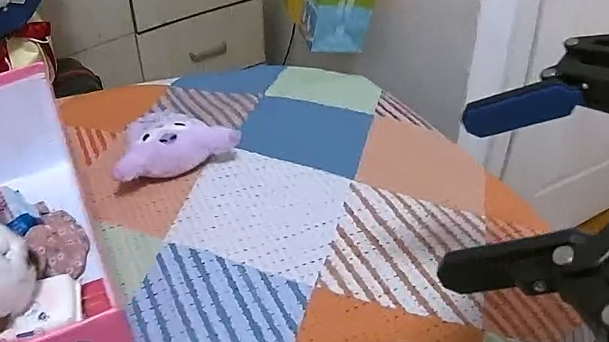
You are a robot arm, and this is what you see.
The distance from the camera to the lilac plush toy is 43.3 cm.
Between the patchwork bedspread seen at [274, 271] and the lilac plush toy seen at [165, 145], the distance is 14.4 cm.
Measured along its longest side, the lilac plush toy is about 9.8 cm.
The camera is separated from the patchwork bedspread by 38.1 cm.
